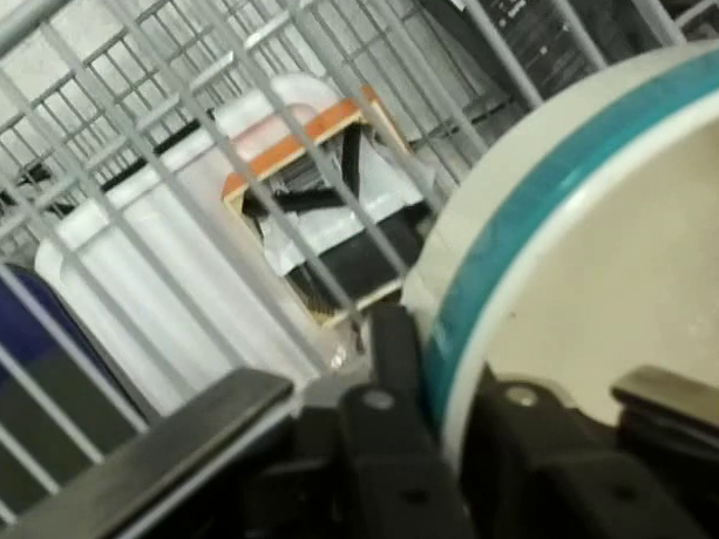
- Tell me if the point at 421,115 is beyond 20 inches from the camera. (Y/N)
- Y
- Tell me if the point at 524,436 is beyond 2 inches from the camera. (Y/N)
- Y
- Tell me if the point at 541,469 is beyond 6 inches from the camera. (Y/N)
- N
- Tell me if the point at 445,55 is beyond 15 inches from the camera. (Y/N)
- Y
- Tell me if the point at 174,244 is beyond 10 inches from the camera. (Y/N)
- Y
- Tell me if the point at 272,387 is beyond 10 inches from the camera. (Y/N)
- N
